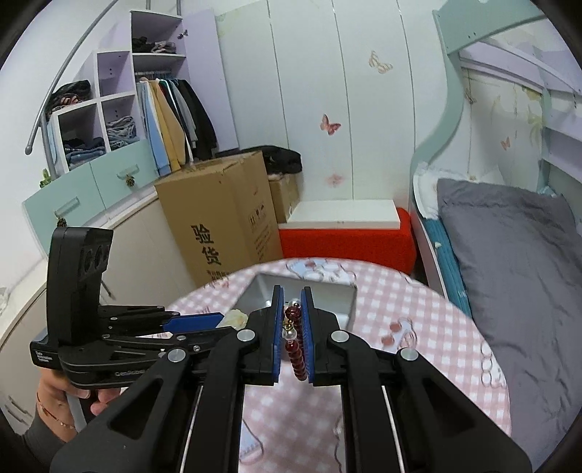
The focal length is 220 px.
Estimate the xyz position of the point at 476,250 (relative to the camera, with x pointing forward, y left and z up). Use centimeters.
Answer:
(62.3, -69.1, -4.9)

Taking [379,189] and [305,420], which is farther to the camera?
[379,189]

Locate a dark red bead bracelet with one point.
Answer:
(296, 349)

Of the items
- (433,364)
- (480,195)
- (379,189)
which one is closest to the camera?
(433,364)

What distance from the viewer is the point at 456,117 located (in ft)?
2.95

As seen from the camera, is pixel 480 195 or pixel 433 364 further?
pixel 480 195

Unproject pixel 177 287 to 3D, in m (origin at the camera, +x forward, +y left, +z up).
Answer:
(1.095, 0.612, -0.270)

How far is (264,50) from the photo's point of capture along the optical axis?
102.6 cm

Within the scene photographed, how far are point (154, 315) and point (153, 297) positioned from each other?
0.97 meters

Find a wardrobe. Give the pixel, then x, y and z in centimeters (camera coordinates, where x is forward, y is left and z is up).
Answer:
(120, 120), at (78.9, 86.9, 59.6)

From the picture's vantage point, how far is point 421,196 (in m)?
1.08

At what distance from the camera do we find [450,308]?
26.9 centimetres

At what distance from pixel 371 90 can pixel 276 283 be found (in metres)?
1.24

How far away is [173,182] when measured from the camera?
84.5 cm

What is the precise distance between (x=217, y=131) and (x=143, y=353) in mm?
1492

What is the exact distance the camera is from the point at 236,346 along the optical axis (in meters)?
0.07

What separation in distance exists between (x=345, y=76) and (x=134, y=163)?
48.15 inches

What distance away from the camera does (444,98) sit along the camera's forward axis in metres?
0.89

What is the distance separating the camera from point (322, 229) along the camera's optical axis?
4.034ft
